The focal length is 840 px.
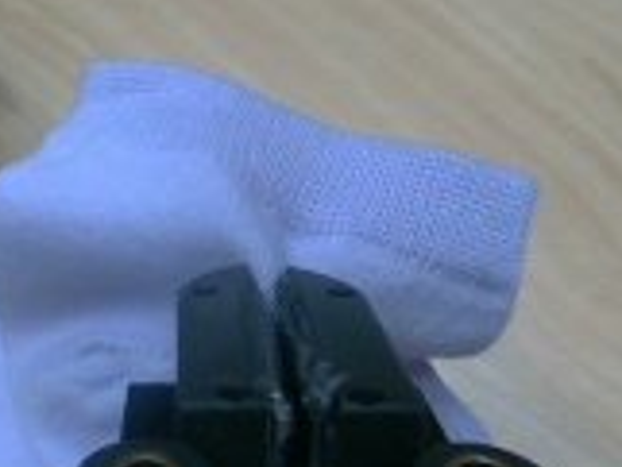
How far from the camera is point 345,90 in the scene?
0.811ft

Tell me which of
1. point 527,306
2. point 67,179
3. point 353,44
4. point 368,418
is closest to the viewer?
point 368,418

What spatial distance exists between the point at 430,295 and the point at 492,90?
15.2 cm

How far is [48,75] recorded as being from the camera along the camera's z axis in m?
0.247

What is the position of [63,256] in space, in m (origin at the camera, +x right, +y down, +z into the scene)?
(-0.030, 0.003, 0.099)

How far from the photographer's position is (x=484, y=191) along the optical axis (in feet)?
0.351

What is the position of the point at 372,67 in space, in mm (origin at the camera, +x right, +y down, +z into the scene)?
(17, -47, 253)

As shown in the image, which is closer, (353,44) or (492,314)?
(492,314)

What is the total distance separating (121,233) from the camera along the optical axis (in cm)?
9.9

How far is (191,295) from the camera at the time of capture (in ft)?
0.309

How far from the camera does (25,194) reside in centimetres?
9.8

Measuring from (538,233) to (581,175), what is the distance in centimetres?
2.3

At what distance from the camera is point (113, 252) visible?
99 mm

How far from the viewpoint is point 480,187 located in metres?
0.107

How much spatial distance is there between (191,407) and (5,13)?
0.225 metres

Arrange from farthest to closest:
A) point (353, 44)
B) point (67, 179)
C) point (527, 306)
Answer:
point (353, 44) > point (527, 306) > point (67, 179)

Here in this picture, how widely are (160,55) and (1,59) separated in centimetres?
4.9

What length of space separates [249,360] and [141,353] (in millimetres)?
28

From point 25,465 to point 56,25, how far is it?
0.484 feet

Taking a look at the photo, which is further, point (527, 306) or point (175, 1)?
point (175, 1)

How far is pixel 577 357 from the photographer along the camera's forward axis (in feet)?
0.652

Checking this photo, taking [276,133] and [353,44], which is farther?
[353,44]

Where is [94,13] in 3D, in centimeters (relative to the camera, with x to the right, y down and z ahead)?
(-6.9, -6.9, 26.4)
